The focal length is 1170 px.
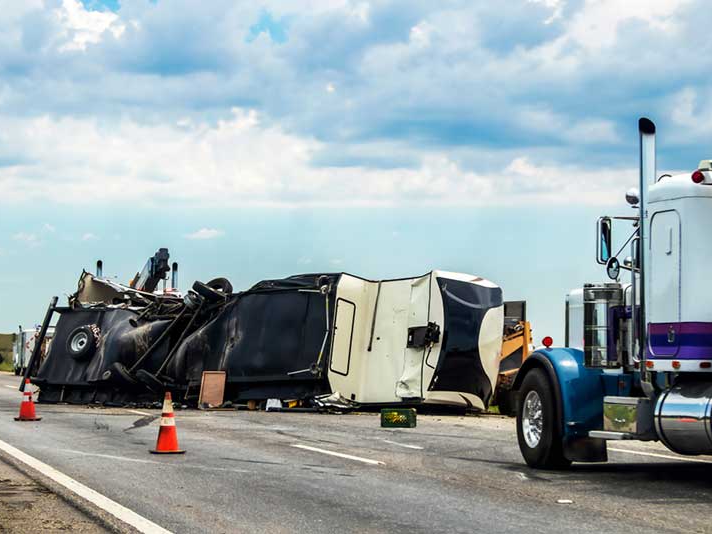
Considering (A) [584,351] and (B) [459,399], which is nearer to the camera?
(A) [584,351]

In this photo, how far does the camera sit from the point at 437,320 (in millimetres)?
23345

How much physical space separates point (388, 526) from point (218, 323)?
17.5m

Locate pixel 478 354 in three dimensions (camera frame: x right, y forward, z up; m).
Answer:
(2.46, 23.46, -1.76)

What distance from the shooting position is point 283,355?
2435cm

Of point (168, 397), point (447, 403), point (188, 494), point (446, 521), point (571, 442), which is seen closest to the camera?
point (446, 521)

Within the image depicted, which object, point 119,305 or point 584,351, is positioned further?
point 119,305

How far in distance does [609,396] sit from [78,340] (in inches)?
698

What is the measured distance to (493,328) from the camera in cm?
2373

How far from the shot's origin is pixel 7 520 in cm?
873

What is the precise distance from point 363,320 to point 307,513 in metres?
15.5

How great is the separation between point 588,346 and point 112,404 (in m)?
16.1

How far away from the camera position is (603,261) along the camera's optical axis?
12.2 meters

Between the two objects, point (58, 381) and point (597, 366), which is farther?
point (58, 381)

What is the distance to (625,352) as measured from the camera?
11.7 meters

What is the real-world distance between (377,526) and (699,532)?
227 cm

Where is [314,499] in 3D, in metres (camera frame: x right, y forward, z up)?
(-0.35, 9.95, -1.98)

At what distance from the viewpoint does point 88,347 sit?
87.7ft

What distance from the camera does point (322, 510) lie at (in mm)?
9279

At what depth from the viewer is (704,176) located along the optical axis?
10.6 metres

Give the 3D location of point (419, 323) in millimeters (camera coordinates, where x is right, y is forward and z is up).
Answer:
(1286, 23638, -1144)

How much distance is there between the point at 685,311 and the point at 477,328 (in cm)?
1298

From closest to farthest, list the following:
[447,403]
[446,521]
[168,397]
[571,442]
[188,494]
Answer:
[446,521] < [188,494] < [571,442] < [168,397] < [447,403]
